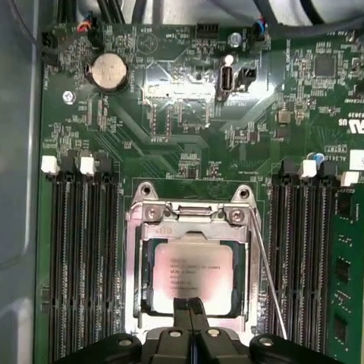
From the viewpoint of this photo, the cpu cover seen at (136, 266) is 16.9 cm away.
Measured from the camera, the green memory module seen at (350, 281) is 15.0 cm away.
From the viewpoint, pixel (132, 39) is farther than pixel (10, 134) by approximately 2.7 cm.
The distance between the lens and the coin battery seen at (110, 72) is 16.6 cm.
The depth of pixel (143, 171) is 17.2 cm.
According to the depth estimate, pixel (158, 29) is 17.3 cm from the camera.
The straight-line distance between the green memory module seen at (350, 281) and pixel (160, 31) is 16.8 cm.
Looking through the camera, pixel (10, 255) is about 14.8 cm away.
